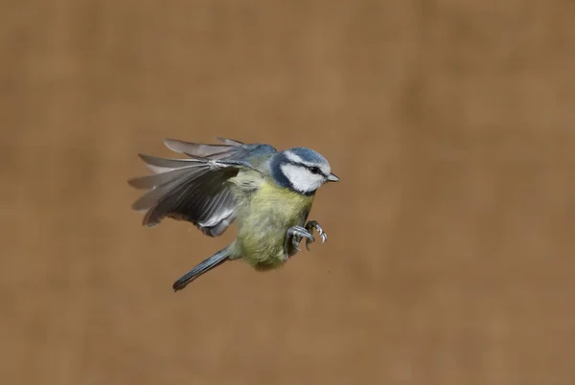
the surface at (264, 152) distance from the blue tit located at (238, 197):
3 centimeters.
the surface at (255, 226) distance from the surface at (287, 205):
2 centimeters.
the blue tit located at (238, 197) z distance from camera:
67 centimeters.
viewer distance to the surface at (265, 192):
65 centimeters.
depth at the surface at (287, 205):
65 centimeters.
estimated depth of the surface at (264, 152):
67 centimeters.
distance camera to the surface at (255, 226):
65 centimeters.
